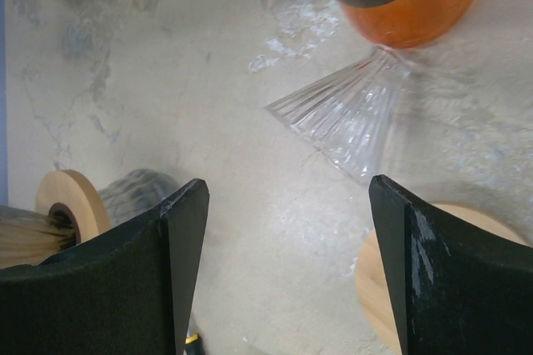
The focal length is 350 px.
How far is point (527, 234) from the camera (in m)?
0.217
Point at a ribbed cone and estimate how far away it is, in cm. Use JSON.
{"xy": [338, 111], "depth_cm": 27.7}
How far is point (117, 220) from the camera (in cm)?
32.8
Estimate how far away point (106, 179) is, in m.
0.467
